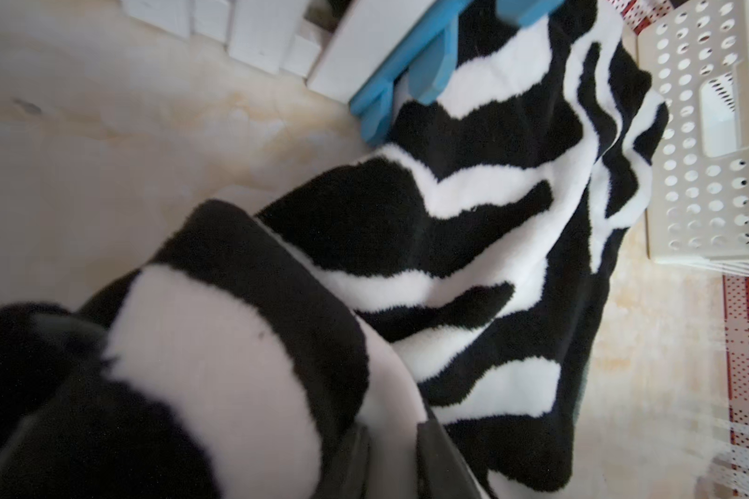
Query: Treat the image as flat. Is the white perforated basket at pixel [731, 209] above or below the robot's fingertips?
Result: above
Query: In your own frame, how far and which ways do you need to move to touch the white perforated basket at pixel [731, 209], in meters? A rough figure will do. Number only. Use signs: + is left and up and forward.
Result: -0.29, +0.01, +0.19
